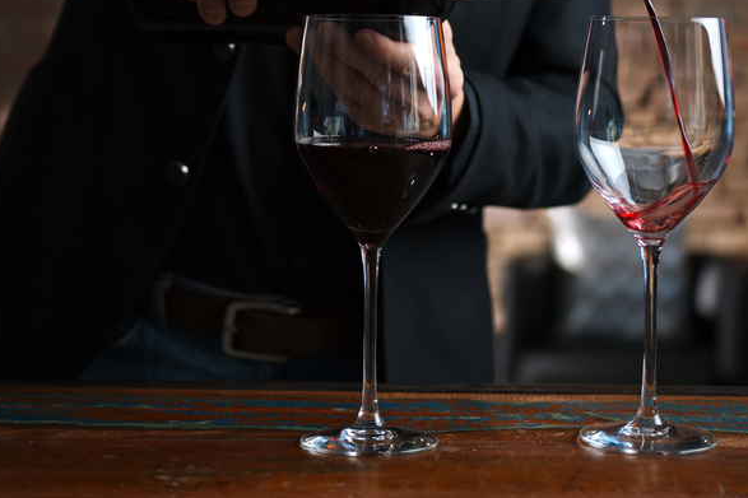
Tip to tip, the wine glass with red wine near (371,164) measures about 233 mm.
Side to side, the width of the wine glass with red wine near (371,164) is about 75 mm.
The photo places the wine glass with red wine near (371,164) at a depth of 935 mm.
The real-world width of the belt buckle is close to 55 mm.
